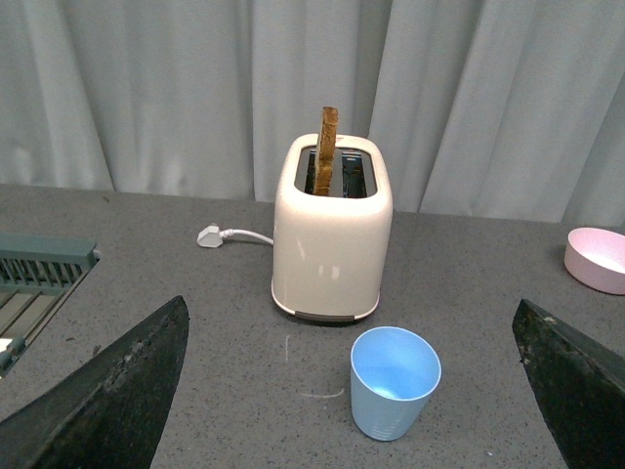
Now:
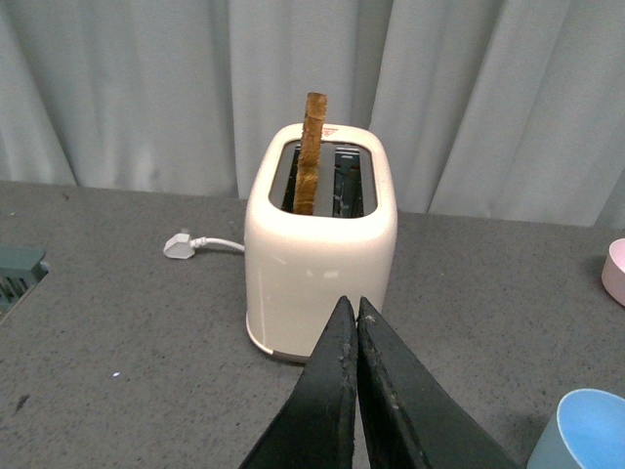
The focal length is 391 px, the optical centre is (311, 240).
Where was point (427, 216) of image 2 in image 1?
[417, 214]
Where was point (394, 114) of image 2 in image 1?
[388, 127]
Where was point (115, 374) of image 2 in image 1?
hidden
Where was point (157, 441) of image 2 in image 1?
[207, 376]
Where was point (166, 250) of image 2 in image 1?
[199, 240]
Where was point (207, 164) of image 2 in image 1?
[229, 171]
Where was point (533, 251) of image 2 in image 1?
[508, 241]
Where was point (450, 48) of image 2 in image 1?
[433, 73]
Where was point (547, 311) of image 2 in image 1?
[518, 286]
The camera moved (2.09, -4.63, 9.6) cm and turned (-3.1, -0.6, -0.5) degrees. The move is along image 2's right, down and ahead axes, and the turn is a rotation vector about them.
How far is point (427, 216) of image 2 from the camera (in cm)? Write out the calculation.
Match in image 1: (417, 214)
Lens distortion: small
Corrected for the turn = (417, 214) rotated by (3.1, 0.6, 0.5) degrees = (422, 194)
Parallax in y = 194 - 216 = -22 px
Pixels from centre = 194 - 240 = -46 px
Depth = (focal length × move down - pixels from centre × move ahead) / parallax = (391 × (-4.63) - (-46) × 9.6) / (-22) = (-1810.33 - (-441.6)) / (-22) = -1368.73 / (-22) = 62.2 cm
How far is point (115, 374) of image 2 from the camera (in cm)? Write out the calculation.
Match in image 1: hidden, so can't triangulate
Depth ≈ 36.8 cm
